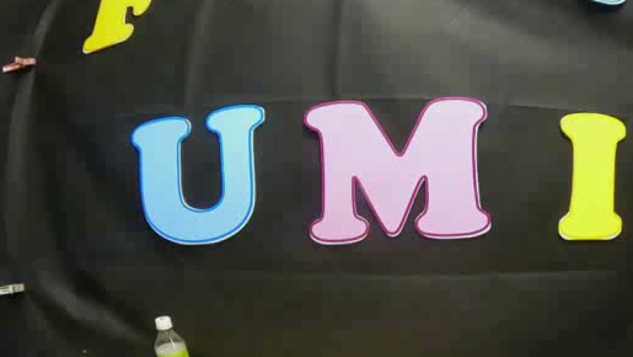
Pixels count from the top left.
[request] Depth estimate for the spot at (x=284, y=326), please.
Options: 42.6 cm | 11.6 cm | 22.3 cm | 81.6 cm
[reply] 81.6 cm
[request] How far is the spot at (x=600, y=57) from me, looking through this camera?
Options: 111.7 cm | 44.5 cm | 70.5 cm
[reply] 70.5 cm
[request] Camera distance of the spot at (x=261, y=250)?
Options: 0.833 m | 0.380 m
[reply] 0.833 m
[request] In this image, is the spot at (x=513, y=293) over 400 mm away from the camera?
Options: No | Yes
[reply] Yes
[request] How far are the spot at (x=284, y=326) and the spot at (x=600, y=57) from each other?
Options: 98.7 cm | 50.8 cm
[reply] 98.7 cm
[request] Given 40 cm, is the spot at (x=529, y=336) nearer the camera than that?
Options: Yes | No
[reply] No
